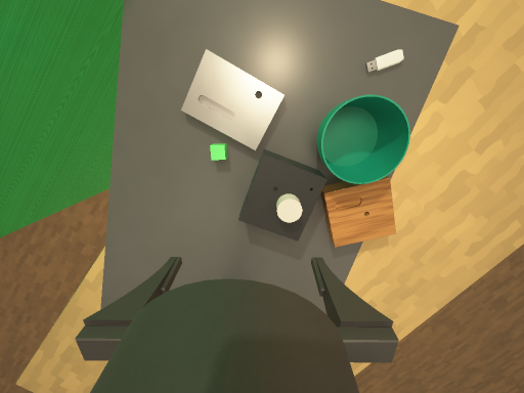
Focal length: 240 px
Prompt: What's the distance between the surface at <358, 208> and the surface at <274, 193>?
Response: 12.8 cm

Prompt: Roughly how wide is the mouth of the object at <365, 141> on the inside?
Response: 9.9 cm

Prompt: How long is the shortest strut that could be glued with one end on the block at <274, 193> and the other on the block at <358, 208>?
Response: 1.2 cm

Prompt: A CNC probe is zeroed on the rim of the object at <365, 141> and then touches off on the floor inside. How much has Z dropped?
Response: 6.6 cm

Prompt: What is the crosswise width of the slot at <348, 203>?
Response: 1.6 cm

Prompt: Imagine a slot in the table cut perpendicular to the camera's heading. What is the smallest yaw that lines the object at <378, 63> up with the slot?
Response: 19 deg

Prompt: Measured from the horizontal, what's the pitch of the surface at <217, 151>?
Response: 0 deg

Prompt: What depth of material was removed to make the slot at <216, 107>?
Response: 0.6 cm

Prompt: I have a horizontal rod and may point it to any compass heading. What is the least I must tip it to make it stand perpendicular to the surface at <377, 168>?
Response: 5 deg

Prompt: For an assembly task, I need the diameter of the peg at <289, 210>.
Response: 3.2 cm

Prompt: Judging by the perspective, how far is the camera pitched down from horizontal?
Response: 72 deg

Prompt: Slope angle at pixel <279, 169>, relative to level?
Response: 0 deg

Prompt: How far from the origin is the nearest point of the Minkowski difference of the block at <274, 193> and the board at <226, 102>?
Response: 0.9 cm

